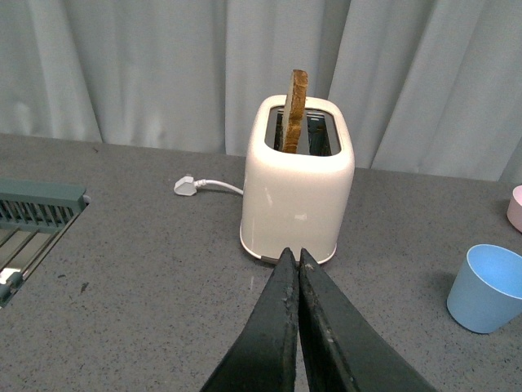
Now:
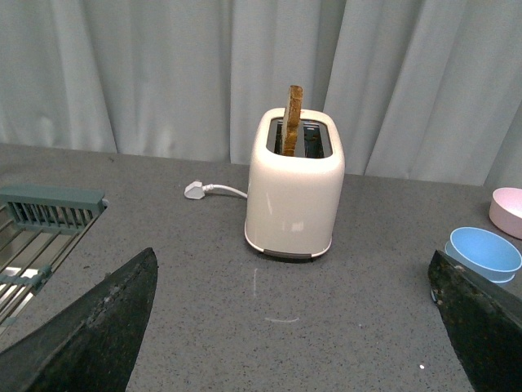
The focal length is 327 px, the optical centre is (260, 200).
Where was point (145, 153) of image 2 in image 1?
[132, 142]
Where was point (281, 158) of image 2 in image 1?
[282, 155]
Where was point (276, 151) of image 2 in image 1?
[275, 146]
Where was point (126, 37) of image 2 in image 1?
[107, 13]
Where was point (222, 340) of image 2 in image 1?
[213, 364]
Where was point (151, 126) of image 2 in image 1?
[138, 114]
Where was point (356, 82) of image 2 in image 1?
[365, 67]
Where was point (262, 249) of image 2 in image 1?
[259, 256]
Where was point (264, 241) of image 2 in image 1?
[262, 247]
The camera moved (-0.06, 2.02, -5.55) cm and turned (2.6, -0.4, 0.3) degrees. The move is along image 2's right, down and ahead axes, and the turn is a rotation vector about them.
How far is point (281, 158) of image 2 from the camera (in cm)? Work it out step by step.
Match in image 1: (282, 155)
Lens distortion: small
With the camera's turn undone = (282, 155) rotated by (-2.6, 0.4, -0.3) degrees = (284, 170)
Parallax in y = 170 - 158 = 12 px
Pixels from centre = 170 - 200 = -30 px
Depth = (focal length * move down - pixels from centre * move ahead) / parallax = (327 * 2.02 - (-30) * (-5.55)) / 12 = (660.54 - 166.5) / 12 = 494.04 / 12 = 41.2 cm
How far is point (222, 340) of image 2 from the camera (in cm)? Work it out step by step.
Match in image 1: (213, 364)
Lens distortion: small
With the camera's turn undone = (213, 364) rotated by (-2.6, 0.4, -0.3) degrees = (215, 383)
Parallax in y = 383 - 340 = 43 px
Pixels from centre = 383 - 200 = 183 px
Depth = (focal length * move down - pixels from centre * move ahead) / parallax = (327 * 2.02 - 183 * (-5.55)) / 43 = (660.54 - (-1015.65)) / 43 = 1676.19 / 43 = 39.0 cm
